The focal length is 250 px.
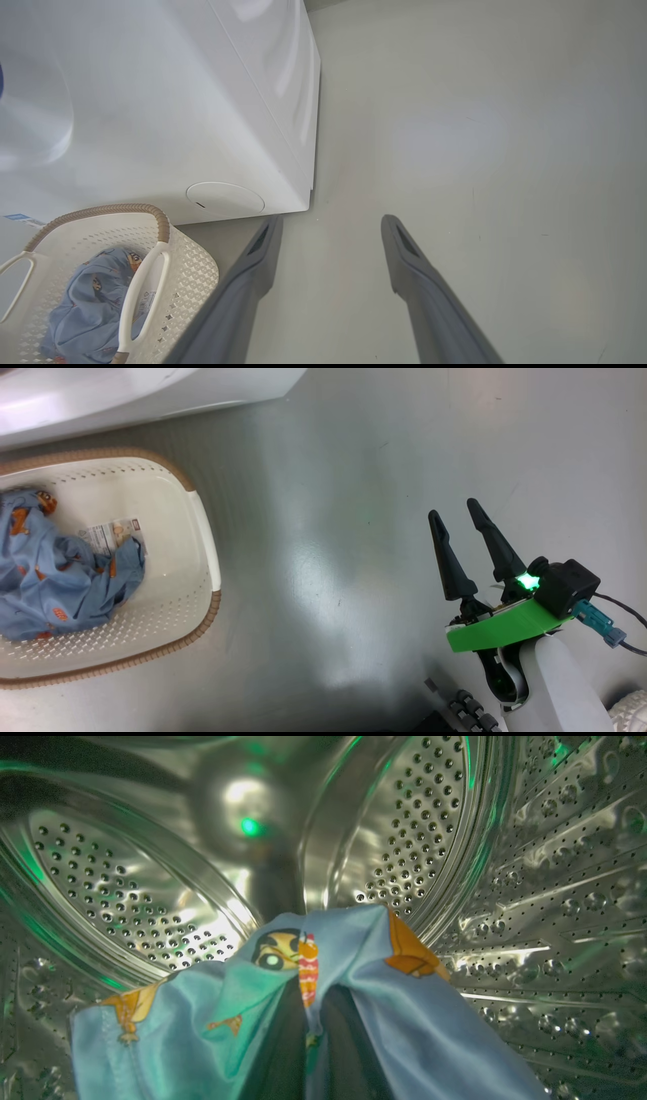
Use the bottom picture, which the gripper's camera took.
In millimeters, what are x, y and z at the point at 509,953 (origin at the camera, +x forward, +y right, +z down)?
(231, 176, 38)

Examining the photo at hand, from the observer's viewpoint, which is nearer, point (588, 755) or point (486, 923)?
point (588, 755)

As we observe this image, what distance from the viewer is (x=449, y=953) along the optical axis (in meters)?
0.290

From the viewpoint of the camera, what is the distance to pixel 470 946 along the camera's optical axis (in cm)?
27.1

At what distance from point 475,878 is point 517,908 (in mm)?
59

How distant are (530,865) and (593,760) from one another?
0.089 meters

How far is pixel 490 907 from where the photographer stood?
25.9 cm

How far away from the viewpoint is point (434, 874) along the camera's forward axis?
30.0cm

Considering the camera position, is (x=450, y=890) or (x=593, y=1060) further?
(x=450, y=890)

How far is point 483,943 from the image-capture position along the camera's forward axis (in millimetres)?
259

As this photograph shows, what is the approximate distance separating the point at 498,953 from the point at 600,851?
0.114 m

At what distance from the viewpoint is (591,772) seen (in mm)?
169

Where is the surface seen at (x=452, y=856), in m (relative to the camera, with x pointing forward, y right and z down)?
(0.286, 0.150, -0.066)

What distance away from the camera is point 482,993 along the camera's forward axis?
24.3cm

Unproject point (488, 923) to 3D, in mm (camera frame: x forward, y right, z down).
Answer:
(258, 174, 11)

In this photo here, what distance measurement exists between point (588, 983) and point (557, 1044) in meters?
0.050

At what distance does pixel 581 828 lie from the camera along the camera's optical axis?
0.182 metres

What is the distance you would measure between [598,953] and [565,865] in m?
0.074

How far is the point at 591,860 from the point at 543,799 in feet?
0.221

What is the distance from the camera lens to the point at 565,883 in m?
0.196

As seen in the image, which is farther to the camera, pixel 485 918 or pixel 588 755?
pixel 485 918
